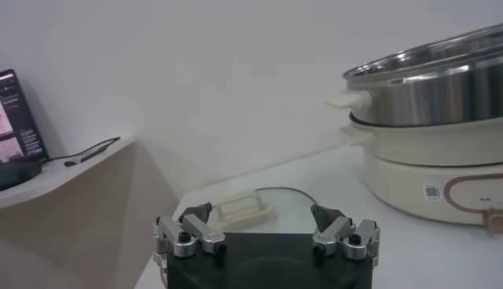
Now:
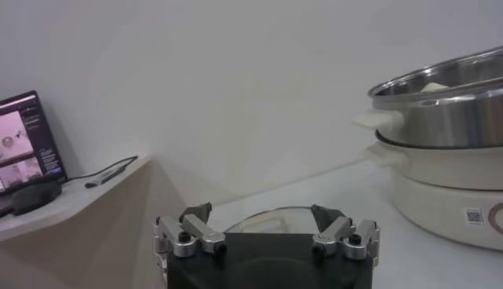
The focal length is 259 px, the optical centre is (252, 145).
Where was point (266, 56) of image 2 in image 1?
[249, 38]
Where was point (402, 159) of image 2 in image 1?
[369, 138]
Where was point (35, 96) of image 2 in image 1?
[13, 75]
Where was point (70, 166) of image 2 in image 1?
[52, 147]
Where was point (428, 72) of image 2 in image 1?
[402, 57]
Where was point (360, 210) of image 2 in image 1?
[335, 190]
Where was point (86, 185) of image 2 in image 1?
[65, 164]
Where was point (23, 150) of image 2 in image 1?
[2, 130]
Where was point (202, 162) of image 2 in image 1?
[185, 145]
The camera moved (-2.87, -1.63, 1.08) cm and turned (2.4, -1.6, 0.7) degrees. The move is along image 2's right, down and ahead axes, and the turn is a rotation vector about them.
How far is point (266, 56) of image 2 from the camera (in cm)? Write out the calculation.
In image 1: (249, 38)
Lens distortion: small
Without the rotation = (249, 38) rotated by (-2.4, 1.6, -0.7) degrees = (255, 50)
Shift in x = 255 - 266 = -11 px
Pixels from centre = 255 - 252 = 3 px
Depth = (focal length × move right - pixels from centre × move ahead) / shift = (259 × (-2.87) - 3 × 1.08) / (-11) = (-743.33 - 3.24) / (-11) = -746.57 / (-11) = 67.9 cm
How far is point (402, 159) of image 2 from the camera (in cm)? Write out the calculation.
In image 1: (369, 138)
Lens distortion: small
Without the rotation = (369, 138) rotated by (-2.4, 1.6, -0.7) degrees = (378, 147)
Shift in x = 378 - 402 = -24 px
Pixels from centre = 378 - 252 = 126 px
Depth = (focal length × move right - pixels from centre × move ahead) / shift = (259 × (-2.87) - 126 × 1.08) / (-24) = (-743.33 - 136.08) / (-24) = -879.41 / (-24) = 36.6 cm
